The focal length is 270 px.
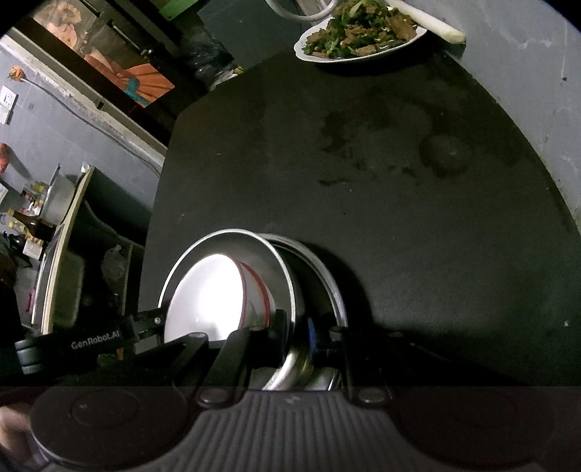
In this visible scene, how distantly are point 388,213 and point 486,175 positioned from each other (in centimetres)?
9.7

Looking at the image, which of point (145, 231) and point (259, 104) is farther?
point (145, 231)

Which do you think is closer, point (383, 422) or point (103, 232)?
point (383, 422)

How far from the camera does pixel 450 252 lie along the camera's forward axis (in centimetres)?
17.7

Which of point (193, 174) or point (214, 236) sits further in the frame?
point (193, 174)

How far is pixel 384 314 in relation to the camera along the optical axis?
184 millimetres

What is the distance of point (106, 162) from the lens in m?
0.82

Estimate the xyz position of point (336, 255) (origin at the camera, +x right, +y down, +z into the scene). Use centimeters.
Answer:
(3.5, 0.4, 21.9)

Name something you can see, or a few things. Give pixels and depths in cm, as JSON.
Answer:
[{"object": "cabinet", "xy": [61, 254], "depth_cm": 66.2}, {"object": "white bowl", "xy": [206, 294], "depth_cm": 15.1}, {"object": "outer bowl", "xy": [322, 272], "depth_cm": 16.6}]

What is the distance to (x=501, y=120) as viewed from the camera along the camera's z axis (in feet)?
0.61

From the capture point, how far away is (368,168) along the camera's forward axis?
9.33 inches

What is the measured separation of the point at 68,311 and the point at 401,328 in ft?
3.60

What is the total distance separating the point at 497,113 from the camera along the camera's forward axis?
0.627 feet

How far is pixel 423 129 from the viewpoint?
0.23 metres

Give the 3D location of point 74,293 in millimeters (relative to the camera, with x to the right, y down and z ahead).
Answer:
(-845, 164, 774)

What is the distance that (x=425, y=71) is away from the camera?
251mm

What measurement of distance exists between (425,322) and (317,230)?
120 mm

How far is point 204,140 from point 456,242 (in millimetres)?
387
